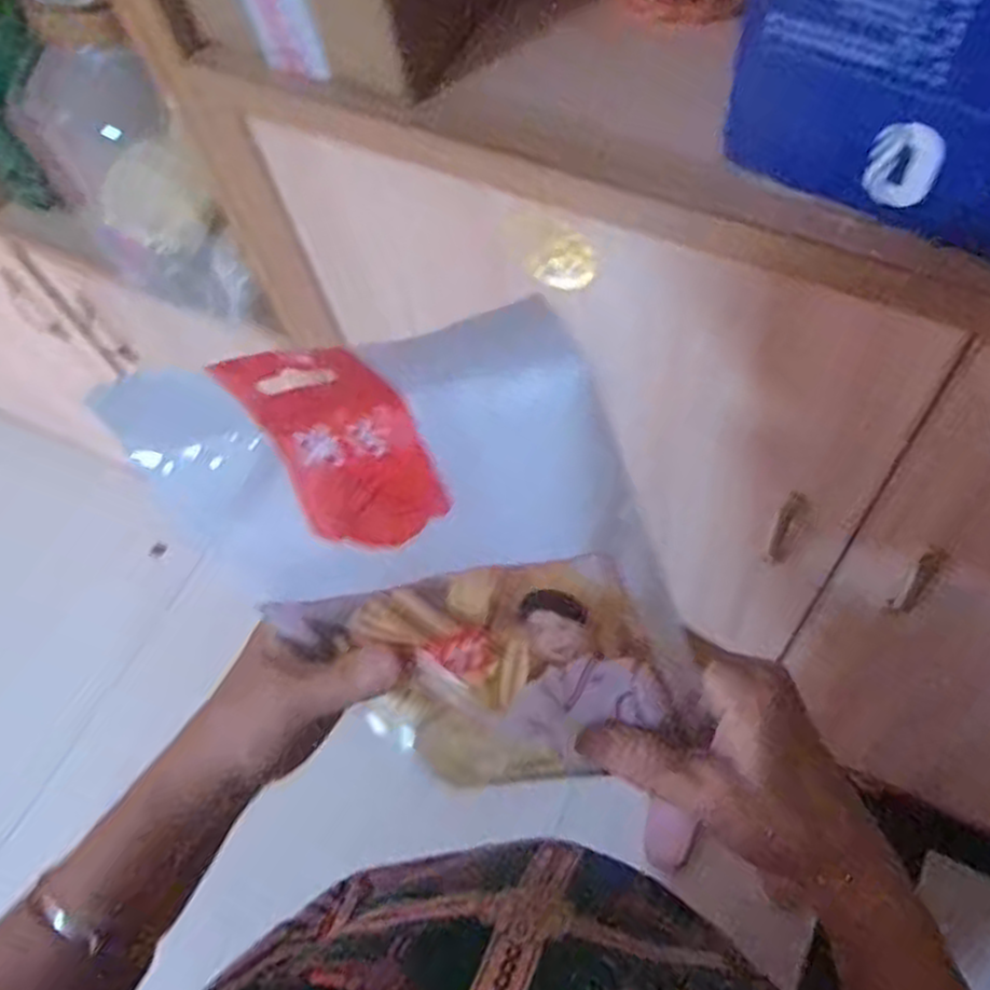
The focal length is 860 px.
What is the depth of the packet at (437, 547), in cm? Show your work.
Edge pixels: (325, 348), (483, 783)
Physical span: about 17.3 cm
Span in the image = sqrt((483 - 325)^2 + (783 - 348)^2) = 463 px
Depth = focal length * physical span / span in the image = 860 * 17.3 / 463 = 32.1 cm
